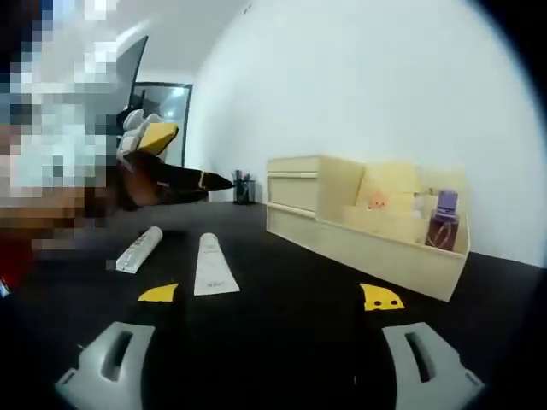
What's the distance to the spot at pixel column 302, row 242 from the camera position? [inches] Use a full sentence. The spot at pixel column 302, row 242 sits 11.4 inches from the camera.
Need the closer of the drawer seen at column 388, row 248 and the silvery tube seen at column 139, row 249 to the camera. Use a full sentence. Comparing the drawer seen at column 388, row 248 and the silvery tube seen at column 139, row 249, the smaller distance from the camera belongs to the drawer.
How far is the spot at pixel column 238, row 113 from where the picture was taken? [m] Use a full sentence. Seen from the camera, the spot at pixel column 238, row 113 lies at a depth of 0.891 metres.
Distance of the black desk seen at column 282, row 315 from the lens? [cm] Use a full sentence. The black desk seen at column 282, row 315 is at a depth of 12.9 centimetres.
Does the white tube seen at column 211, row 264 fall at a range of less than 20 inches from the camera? Yep.
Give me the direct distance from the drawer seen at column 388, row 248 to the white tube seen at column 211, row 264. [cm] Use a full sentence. The drawer seen at column 388, row 248 and the white tube seen at column 211, row 264 sit about 20.0 centimetres from each other.
